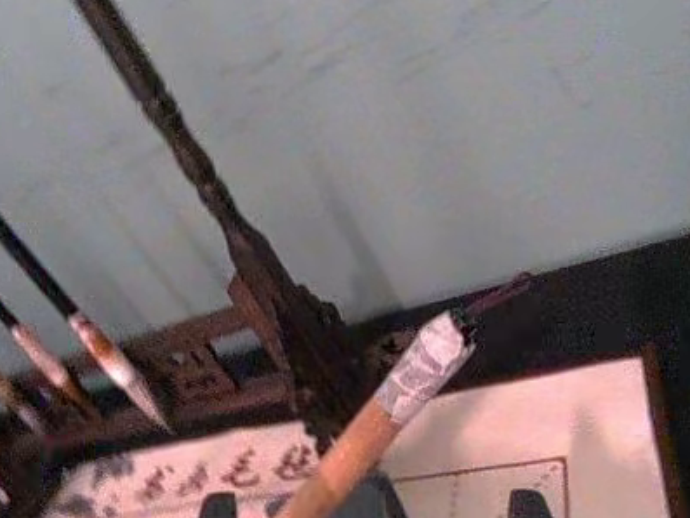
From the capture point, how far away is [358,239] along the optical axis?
0.442 m

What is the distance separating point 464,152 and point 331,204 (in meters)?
0.090

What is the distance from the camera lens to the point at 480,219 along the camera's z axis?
0.416 meters

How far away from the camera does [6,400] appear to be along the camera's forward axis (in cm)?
37.9

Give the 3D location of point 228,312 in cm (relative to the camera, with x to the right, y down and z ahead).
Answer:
(-5.5, 2.5, 32.5)

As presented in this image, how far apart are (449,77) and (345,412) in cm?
18.4

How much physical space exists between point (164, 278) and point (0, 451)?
15.6 cm

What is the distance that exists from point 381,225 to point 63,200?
222 millimetres

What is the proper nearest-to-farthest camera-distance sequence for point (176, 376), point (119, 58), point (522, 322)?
point (119, 58) → point (176, 376) → point (522, 322)

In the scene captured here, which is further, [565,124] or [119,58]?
[565,124]

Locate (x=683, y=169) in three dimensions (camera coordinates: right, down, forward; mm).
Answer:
(183, -48, 372)

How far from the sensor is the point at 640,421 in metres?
0.294

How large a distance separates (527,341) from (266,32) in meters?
0.220

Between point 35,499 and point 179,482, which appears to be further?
point 35,499

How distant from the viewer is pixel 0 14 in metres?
0.401

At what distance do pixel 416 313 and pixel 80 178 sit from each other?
24.1 cm

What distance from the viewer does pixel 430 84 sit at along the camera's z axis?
14.69 inches

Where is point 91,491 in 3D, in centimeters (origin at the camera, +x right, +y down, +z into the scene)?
(-17.2, 15.7, 45.3)

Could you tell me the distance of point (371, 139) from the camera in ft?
1.310

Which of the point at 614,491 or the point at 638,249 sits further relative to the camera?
the point at 638,249

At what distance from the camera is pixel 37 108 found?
43.3 centimetres

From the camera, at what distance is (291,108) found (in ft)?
1.304

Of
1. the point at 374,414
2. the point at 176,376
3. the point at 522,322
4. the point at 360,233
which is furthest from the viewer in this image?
the point at 360,233
